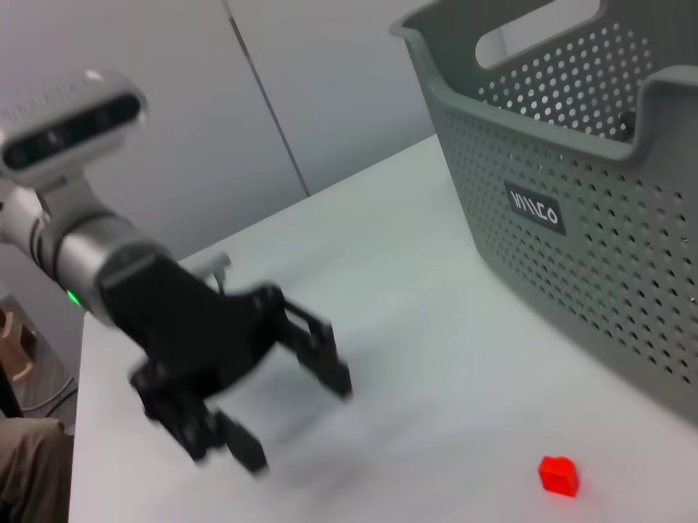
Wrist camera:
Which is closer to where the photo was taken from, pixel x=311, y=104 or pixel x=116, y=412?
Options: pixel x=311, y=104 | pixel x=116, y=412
pixel x=116, y=412
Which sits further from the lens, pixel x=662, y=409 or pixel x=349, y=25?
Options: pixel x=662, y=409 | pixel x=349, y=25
pixel x=349, y=25
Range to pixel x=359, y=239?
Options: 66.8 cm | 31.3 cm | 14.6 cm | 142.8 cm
66.8 cm
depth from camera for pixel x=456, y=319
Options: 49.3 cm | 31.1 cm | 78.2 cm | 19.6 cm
49.3 cm
